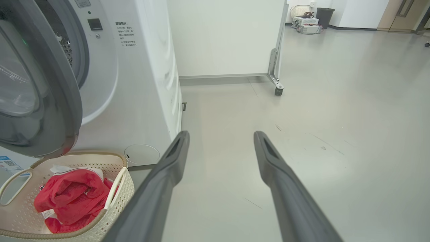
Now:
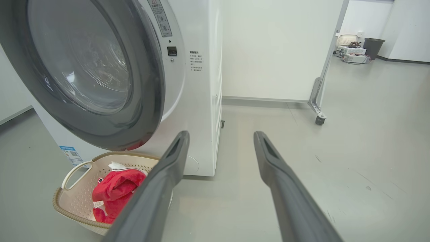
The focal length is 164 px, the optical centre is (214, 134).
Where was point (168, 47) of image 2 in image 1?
[90, 20]
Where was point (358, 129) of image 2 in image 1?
[313, 96]
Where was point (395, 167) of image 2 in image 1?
[346, 127]
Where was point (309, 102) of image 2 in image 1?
[268, 74]
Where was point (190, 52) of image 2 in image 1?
[117, 23]
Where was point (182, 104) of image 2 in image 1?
[123, 88]
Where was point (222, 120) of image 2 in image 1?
[183, 102]
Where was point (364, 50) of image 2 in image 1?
[317, 20]
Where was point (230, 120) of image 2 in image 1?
[192, 101]
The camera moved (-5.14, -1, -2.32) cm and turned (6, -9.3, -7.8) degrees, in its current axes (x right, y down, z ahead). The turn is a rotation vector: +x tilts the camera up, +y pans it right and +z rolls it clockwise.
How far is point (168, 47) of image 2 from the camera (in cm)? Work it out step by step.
In image 1: (90, 20)
Lens distortion: too large to triangulate
Depth ≈ 39.2 cm
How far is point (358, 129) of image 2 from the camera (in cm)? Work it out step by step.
In image 1: (313, 96)
Lens distortion: too large to triangulate
Depth ≈ 90.7 cm
